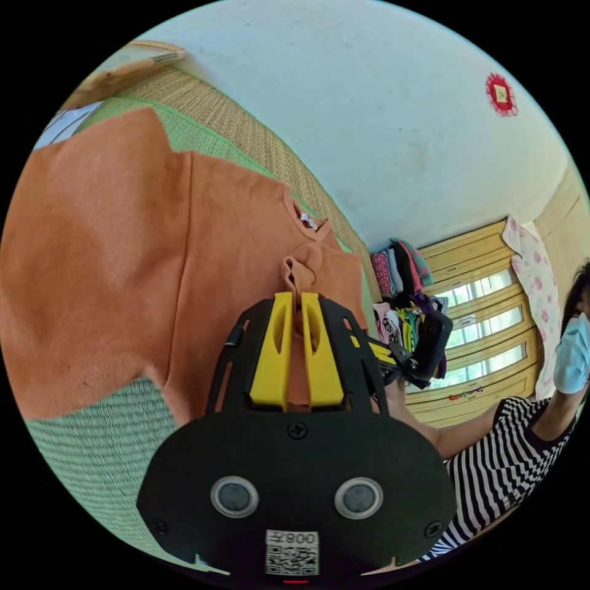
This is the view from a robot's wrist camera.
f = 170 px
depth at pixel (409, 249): 1.336 m
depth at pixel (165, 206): 0.128 m
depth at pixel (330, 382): 0.068 m
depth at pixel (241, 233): 0.232 m
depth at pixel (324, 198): 0.719 m
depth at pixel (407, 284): 1.328 m
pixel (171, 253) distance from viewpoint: 0.133 m
